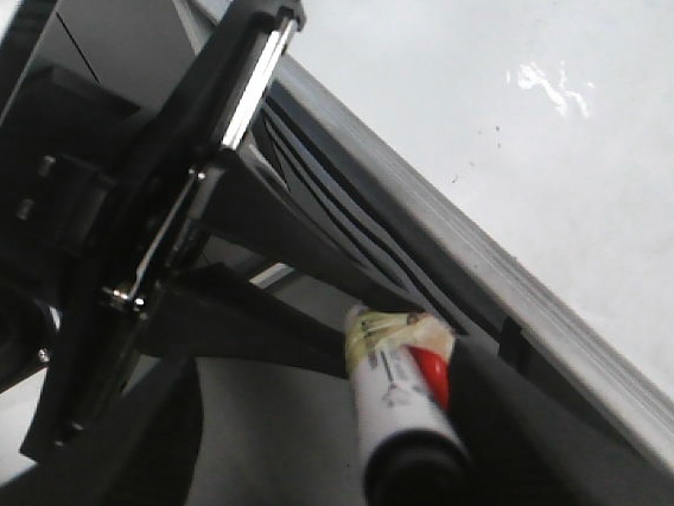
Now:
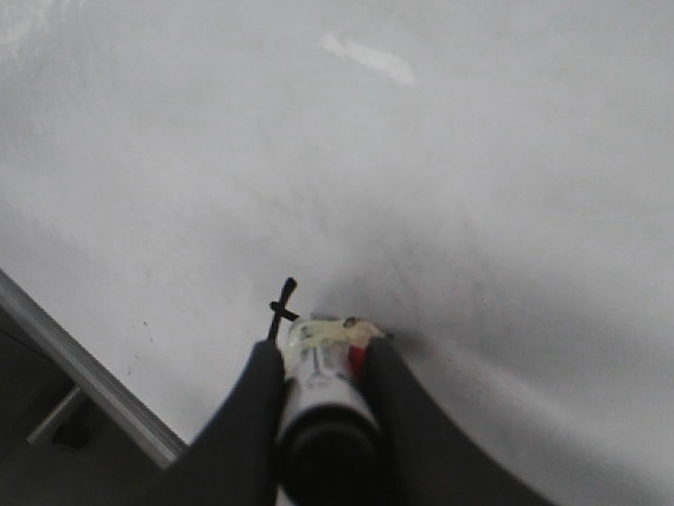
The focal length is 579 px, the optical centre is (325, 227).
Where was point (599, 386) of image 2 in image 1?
out of view
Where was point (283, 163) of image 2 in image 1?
out of view
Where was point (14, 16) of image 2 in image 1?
out of view
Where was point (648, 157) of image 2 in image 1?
out of view
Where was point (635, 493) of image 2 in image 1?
out of view
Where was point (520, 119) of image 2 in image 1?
out of view
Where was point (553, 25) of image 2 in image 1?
out of view
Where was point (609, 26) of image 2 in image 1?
out of view
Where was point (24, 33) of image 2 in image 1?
out of view
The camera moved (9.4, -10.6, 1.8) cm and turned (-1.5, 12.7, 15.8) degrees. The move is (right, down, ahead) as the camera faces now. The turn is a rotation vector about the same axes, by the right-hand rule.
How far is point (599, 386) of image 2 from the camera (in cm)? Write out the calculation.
In image 1: out of view, so can't triangulate
Estimated depth ~ 14.5 cm
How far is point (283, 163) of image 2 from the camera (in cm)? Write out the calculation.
In image 1: out of view, so can't triangulate
Estimated depth ~ 18.7 cm
